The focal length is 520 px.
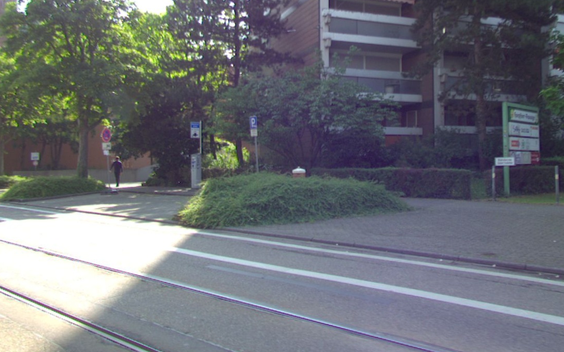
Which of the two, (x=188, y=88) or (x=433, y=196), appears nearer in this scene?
(x=433, y=196)

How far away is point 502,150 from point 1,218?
1796 centimetres

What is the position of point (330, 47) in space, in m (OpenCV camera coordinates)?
(2.46, -6.21, 25.42)

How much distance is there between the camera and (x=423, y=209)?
12.1 m

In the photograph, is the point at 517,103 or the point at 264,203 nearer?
the point at 264,203

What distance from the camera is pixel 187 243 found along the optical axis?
9.69 metres

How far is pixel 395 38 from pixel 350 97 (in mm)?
6917

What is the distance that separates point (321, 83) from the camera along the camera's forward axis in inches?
767

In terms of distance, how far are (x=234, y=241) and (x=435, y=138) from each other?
1468 cm

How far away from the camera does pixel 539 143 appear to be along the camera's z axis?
20.5 metres

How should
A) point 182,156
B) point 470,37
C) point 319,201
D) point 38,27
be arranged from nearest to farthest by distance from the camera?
point 319,201 < point 470,37 < point 38,27 < point 182,156

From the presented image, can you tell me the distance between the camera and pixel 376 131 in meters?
21.2

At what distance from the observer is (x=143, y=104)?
24551 millimetres

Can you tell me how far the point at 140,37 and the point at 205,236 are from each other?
15383 mm

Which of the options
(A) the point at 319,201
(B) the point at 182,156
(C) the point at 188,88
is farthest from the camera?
(B) the point at 182,156

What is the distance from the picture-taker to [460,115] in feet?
80.5

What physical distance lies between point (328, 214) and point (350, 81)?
29.0ft

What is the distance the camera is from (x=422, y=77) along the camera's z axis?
83.1 ft

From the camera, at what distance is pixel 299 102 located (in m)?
20.9

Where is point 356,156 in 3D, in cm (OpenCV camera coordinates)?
(308, -77, 2109)

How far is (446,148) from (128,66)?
12932 mm

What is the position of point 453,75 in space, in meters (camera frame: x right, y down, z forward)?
(8.45, -4.83, 24.95)

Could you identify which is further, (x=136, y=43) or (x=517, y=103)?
(x=136, y=43)
